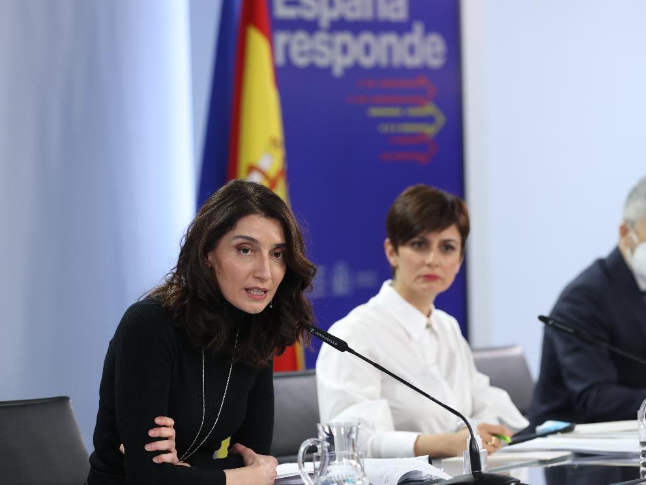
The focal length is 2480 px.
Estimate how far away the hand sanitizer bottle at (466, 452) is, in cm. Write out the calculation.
Edge pixels: (471, 419), (470, 474)
Actual size ~ 9.1 cm
Size in the image = sqrt((471 - 470)**2 + (474 - 419)**2) = 55 px
Depth = focal length * actual size / size in the image = 2480 * 9.1 / 55 = 410.3 cm
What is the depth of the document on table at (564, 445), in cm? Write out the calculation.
Edge pixels: (507, 446), (639, 450)
Actual size ~ 24.3 cm
Size in the image = sqrt((639 - 507)**2 + (450 - 446)**2) = 132 px
Depth = focal length * actual size / size in the image = 2480 * 24.3 / 132 = 456.5 cm
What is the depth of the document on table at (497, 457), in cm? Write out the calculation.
Edge pixels: (444, 458), (566, 458)
Actual size ~ 22.1 cm
Size in the image = 566 - 444 = 122 px
Depth = focal length * actual size / size in the image = 2480 * 22.1 / 122 = 449.2 cm
